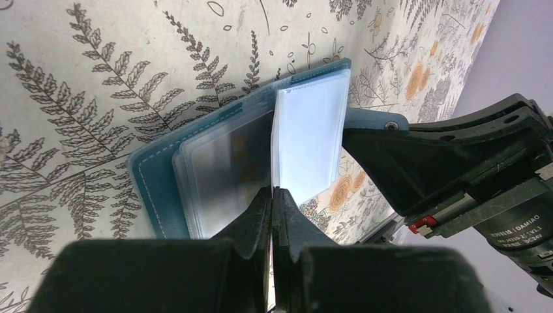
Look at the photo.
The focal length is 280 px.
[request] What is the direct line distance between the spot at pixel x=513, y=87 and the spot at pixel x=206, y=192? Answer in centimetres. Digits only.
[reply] 70.4
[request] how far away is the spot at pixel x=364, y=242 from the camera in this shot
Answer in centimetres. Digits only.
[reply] 44.5
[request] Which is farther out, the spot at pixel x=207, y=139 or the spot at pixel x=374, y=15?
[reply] spot at pixel x=374, y=15
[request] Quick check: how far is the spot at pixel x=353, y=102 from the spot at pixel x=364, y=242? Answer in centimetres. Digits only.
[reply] 28.4
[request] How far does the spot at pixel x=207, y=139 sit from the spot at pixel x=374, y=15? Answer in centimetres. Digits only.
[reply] 16.7
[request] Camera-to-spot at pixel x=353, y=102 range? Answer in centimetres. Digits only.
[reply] 23.8
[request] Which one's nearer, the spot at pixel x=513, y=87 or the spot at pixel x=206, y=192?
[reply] spot at pixel x=206, y=192
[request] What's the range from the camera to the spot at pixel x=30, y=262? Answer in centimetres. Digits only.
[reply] 9.7
